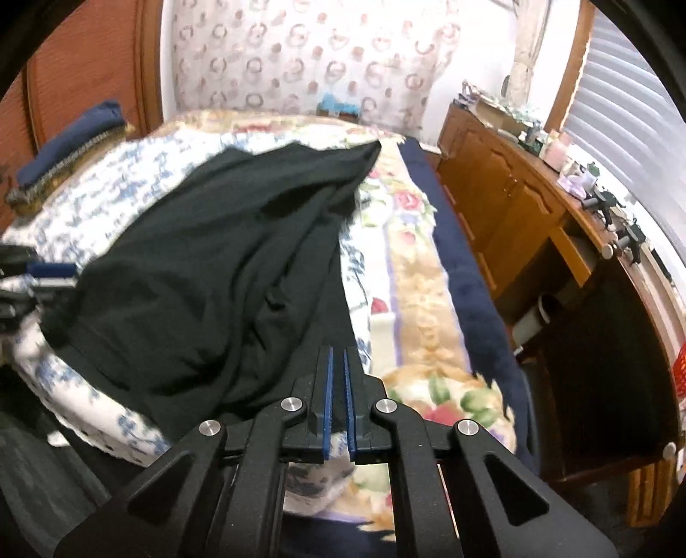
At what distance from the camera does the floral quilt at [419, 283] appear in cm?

59.2

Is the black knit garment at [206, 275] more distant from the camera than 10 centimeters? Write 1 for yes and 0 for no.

1

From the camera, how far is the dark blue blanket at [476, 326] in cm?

52.9

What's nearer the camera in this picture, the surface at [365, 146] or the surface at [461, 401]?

surface at [365, 146]

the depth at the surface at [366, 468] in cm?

31.4

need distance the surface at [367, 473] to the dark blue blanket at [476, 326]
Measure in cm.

39.1

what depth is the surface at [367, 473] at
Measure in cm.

30.9

